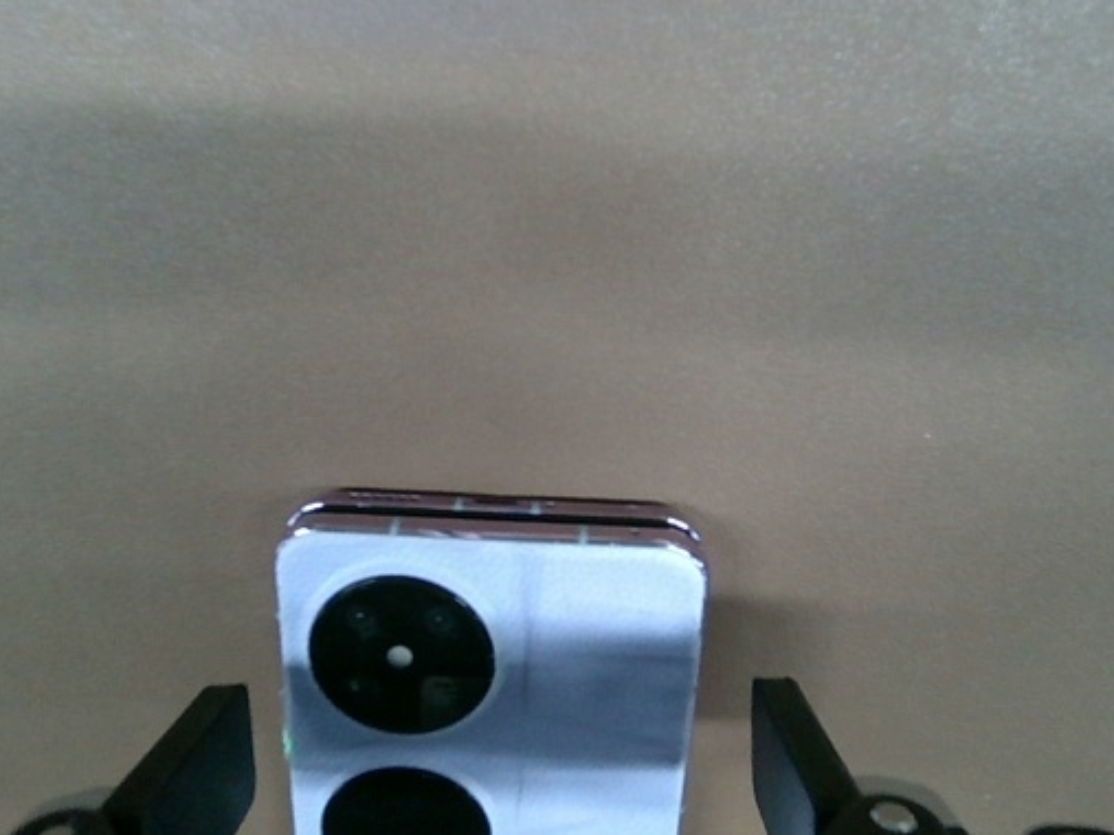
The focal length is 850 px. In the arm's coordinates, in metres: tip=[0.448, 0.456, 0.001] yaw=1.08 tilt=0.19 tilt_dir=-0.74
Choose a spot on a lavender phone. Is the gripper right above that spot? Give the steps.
Lavender phone: pixel (486, 699)
Spot straight below the gripper: (503, 695)
Error right in the picture: about -0.001 m
Error up in the picture: about 0.012 m
Picture right, in the arm's axes = (cos(yaw), sin(yaw)) = (cos(1.08), sin(1.08)) = (0.471, 0.882)
Picture up, in the arm's axes = (-sin(yaw), cos(yaw)) = (-0.882, 0.471)
Move = error right * picture right + error up * picture up = -0.001 * (0.471, 0.882) + 0.012 * (-0.882, 0.471) = (-0.011, 0.005) m
Target = tip + move = (0.448, 0.456) + (-0.011, 0.005) = (0.437, 0.461) m
Distance to move = sqrt((-0.011)^2 + 0.005^2) = 0.012 m
Lined up (within 0.02 m)? 0.012 < 0.02, so yes
